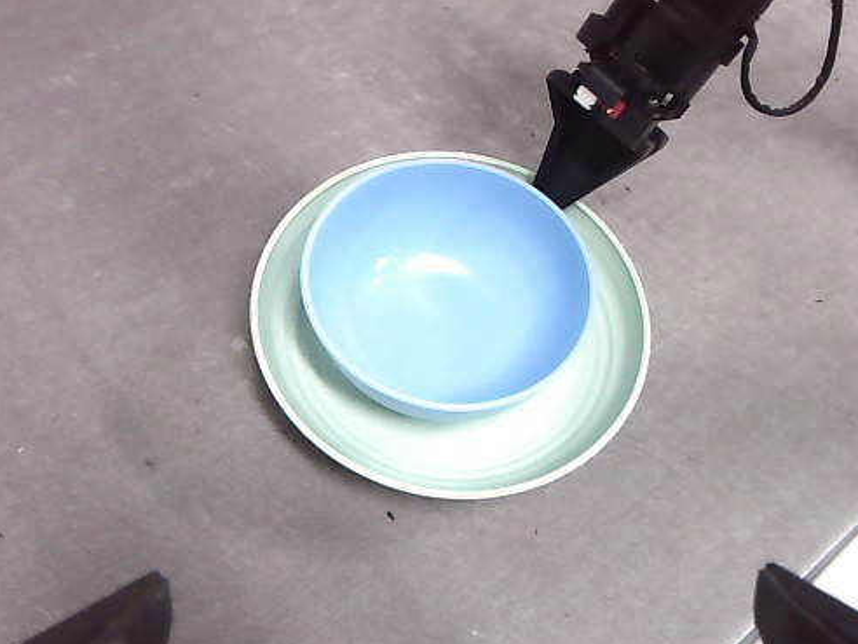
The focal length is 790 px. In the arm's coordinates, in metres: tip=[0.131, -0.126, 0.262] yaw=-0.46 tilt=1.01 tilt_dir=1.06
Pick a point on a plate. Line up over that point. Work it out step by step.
Plate: at (593, 391)
Where the gripper would land: below the image
Error right in the image: about 0.087 m
Error up in the image: about 0.219 m
Image right, in the arm's axes = (cos(yaw), sin(yaw)) = (cos(-0.46), sin(-0.46)) = (0.896, -0.444)
Image up, in the arm's axes = (-sin(yaw), cos(yaw)) = (0.444, 0.896)
Move = error right * image right + error up * image up = 0.087 * (0.896, -0.444) + 0.219 * (0.444, 0.896) = (0.175, 0.158) m
Target = tip + move = (0.131, -0.126) + (0.175, 0.158) = (0.306, 0.032) m
Distance to move = sqrt(0.175^2 + 0.158^2) = 0.236 m
Lined up already (within 0.02 m)? 0.236 >= 0.02, so no
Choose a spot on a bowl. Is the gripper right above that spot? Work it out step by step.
Bowl: at (445, 287)
Where the gripper would land: below the image
Error right in the image: about 0.001 m
Error up in the image: about 0.281 m
Image right, in the arm's axes = (cos(yaw), sin(yaw)) = (cos(-0.46), sin(-0.46)) = (0.896, -0.444)
Image up, in the arm's axes = (-sin(yaw), cos(yaw)) = (0.444, 0.896)
Move = error right * image right + error up * image up = 0.001 * (0.896, -0.444) + 0.281 * (0.444, 0.896) = (0.126, 0.251) m
Target = tip + move = (0.131, -0.126) + (0.126, 0.251) = (0.257, 0.125) m
Distance to move = sqrt(0.126^2 + 0.251^2) = 0.281 m
Lined up (within 0.02 m)? 0.281 >= 0.02, so no
